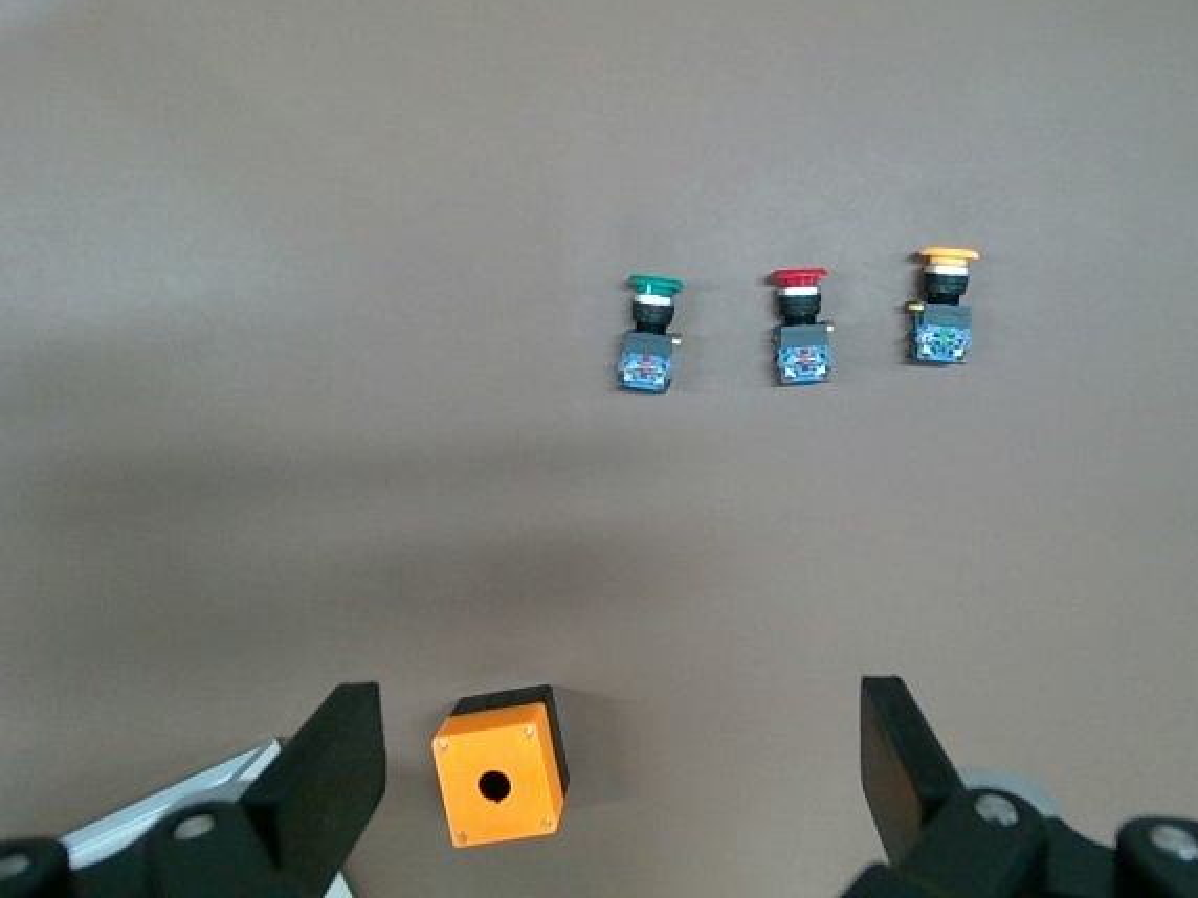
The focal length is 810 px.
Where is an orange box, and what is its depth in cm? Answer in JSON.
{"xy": [499, 760], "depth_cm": 53.3}
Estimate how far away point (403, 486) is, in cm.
58.4
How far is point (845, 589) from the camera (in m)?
0.58
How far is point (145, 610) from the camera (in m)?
0.59
